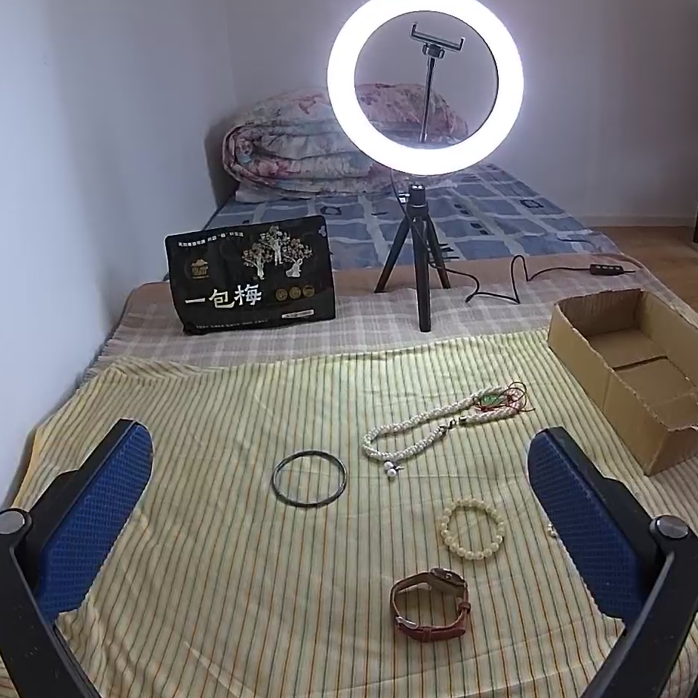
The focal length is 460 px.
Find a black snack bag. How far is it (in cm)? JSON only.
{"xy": [245, 276], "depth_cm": 64.8}
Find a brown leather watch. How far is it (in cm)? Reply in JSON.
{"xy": [439, 580], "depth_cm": 28.8}
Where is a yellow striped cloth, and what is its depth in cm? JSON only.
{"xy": [233, 617], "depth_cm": 28.0}
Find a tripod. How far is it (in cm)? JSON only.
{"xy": [418, 222], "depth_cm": 64.4}
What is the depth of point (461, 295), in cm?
71.7
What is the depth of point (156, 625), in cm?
26.6
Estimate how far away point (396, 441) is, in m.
0.44
